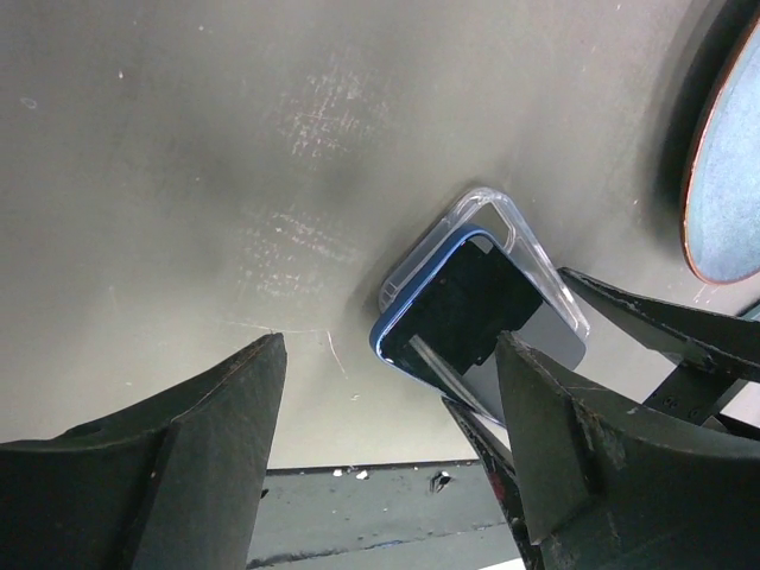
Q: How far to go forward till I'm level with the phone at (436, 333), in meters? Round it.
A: 0.03 meters.
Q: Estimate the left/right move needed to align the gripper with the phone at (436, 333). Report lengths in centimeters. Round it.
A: Right by 2 centimeters.
